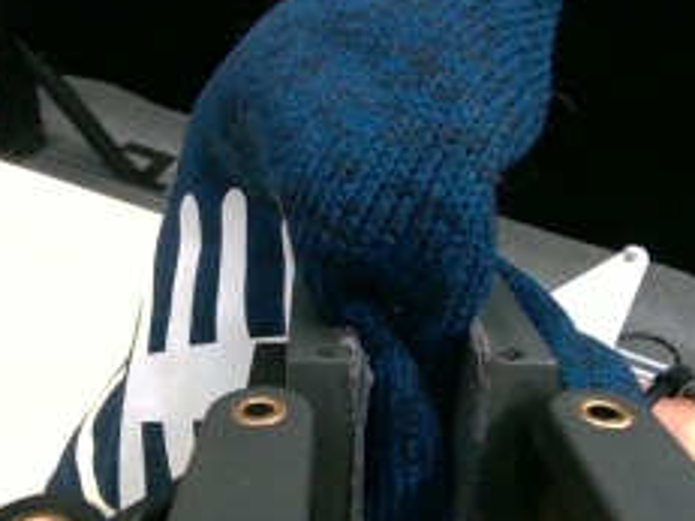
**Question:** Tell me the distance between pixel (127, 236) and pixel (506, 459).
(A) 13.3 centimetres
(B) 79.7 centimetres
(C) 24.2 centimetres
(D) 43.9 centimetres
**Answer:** (D) 43.9 centimetres

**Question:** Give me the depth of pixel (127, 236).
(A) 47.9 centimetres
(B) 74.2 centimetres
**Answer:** (A) 47.9 centimetres

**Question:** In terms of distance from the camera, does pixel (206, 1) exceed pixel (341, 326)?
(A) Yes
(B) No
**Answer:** (A) Yes

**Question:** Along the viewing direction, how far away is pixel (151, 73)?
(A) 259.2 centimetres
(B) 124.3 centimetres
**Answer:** (B) 124.3 centimetres

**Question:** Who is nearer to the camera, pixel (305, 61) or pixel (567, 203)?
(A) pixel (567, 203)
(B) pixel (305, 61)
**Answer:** (B) pixel (305, 61)

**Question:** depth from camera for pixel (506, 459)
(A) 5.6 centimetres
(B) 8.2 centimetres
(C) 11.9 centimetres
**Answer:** (B) 8.2 centimetres

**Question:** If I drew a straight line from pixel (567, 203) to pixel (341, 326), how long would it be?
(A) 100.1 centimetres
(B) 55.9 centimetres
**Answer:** (A) 100.1 centimetres

